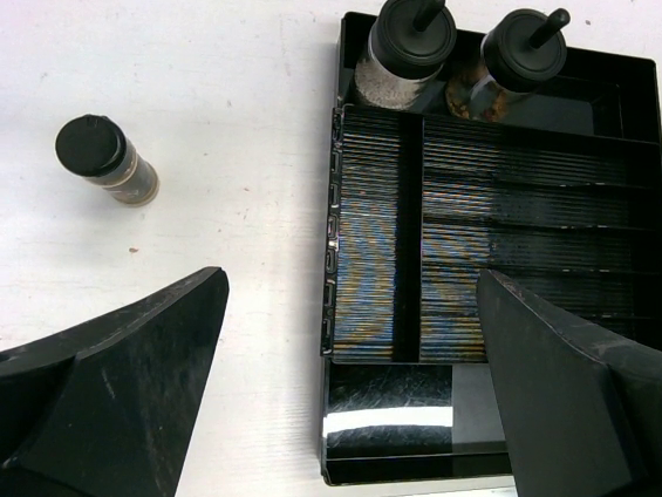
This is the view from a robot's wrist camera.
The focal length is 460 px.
[request] Give me the depth of the squat condiment bottle at (413, 34). Use centimeters.
[reply] Approx. 34.0 centimeters.
[request] How far to the side of the end effector does the squat condiment bottle at (413, 34) lie? Use centimeters.
[reply] Right 3.8 centimeters.
[request] how far sideways is the dark bottle at (91, 147) from the tool tip
Use centimeters.
[reply] Left 16.9 centimeters.
[request] Tell me the along-axis distance from the gripper's tips to the dark bottle at (91, 147). Use centimeters.
[reply] Approx. 13.9 centimeters.
